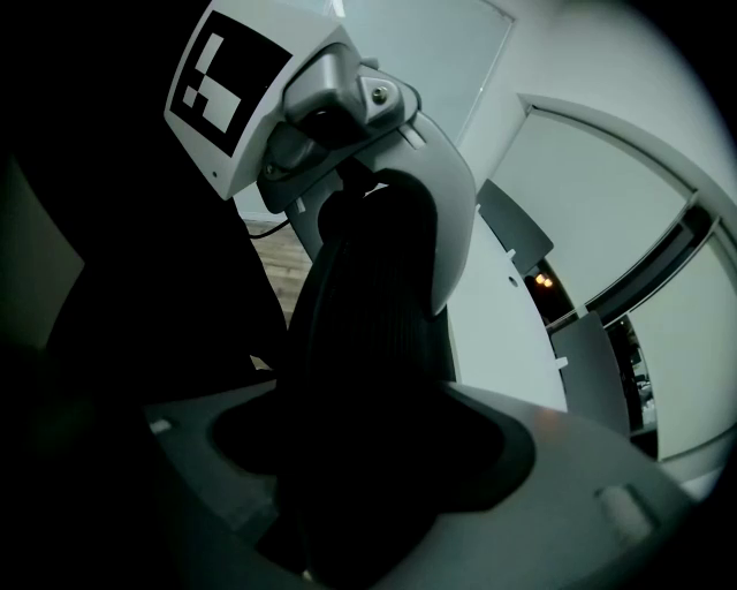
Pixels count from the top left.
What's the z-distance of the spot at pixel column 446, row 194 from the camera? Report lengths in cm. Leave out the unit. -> 8.9
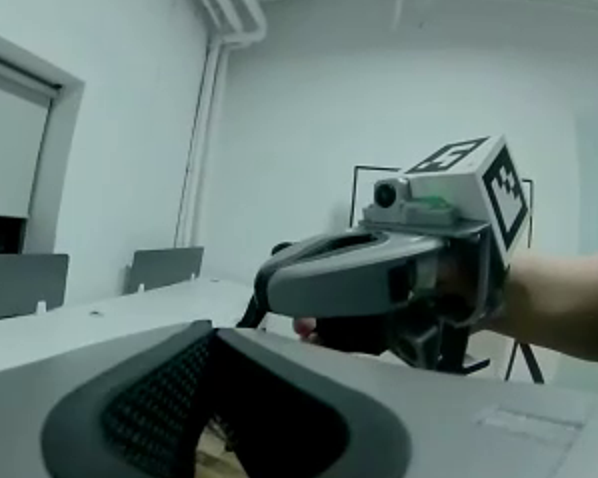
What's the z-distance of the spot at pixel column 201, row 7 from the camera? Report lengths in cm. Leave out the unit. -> 184.0
